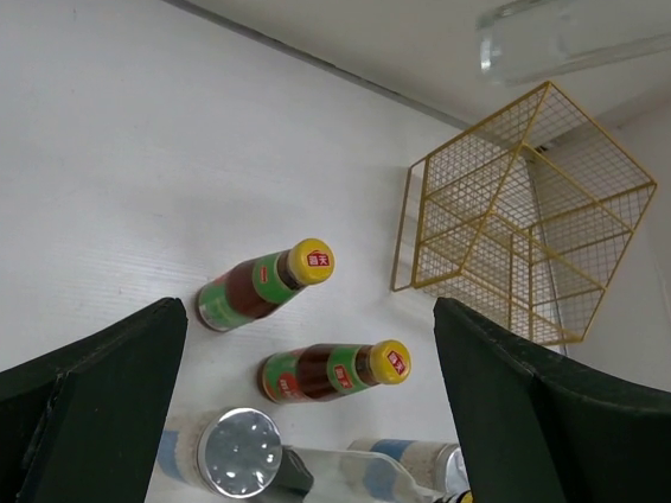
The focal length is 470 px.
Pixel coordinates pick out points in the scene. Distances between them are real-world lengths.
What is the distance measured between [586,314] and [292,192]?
616 mm

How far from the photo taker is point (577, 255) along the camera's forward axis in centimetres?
88.5

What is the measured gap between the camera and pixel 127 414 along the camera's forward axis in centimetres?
10.4

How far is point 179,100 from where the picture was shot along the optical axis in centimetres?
52.1

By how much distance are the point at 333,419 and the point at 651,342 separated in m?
0.616

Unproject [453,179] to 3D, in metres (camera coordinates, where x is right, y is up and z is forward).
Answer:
(0.188, 0.115, 0.747)

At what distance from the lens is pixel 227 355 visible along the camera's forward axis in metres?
0.467

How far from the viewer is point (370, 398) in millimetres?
554

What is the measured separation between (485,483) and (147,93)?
1.690 ft

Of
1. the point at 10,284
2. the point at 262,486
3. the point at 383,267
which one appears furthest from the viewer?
the point at 383,267

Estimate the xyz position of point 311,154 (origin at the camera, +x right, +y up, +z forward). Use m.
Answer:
(-0.032, 0.127, 0.611)

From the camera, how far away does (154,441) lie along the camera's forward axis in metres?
0.121

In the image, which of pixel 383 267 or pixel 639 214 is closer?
pixel 383 267

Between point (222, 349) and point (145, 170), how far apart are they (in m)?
0.200

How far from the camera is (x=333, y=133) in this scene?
0.646 m

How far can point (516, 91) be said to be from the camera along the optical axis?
2.604ft

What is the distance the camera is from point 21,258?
0.388 m

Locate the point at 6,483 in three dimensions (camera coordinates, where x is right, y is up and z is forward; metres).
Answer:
(-0.047, -0.033, 0.065)

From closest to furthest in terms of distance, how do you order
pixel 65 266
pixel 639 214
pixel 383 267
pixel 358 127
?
1. pixel 65 266
2. pixel 383 267
3. pixel 358 127
4. pixel 639 214

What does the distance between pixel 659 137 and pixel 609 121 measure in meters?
0.091

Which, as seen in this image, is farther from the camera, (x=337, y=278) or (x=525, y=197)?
(x=525, y=197)

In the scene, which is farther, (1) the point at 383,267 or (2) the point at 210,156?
(1) the point at 383,267

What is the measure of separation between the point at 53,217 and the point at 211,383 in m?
0.212
